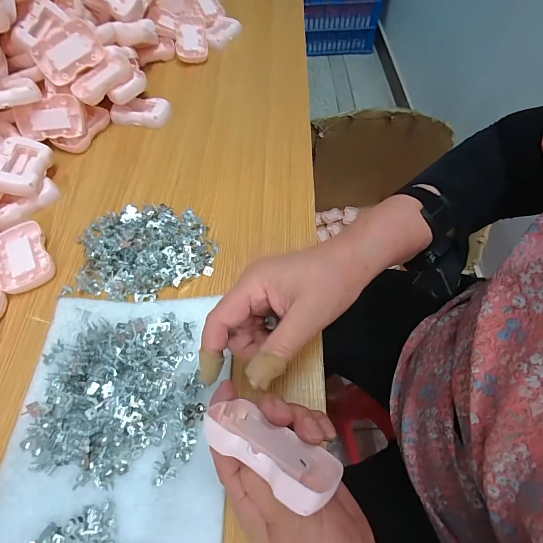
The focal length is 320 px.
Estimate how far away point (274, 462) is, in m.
0.190
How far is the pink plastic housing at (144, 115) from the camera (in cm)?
48.8
